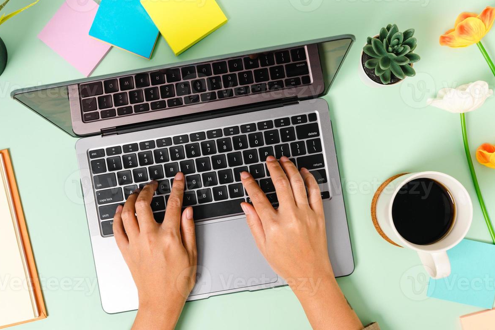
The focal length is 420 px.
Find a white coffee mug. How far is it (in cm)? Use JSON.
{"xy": [437, 248], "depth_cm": 44.9}
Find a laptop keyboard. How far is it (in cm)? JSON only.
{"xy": [205, 166], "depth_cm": 49.7}
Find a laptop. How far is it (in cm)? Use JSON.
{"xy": [202, 149], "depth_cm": 49.8}
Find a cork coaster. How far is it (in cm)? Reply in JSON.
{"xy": [374, 209], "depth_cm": 49.7}
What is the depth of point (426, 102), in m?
0.52
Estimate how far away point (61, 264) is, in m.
0.54
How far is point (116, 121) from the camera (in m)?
0.49
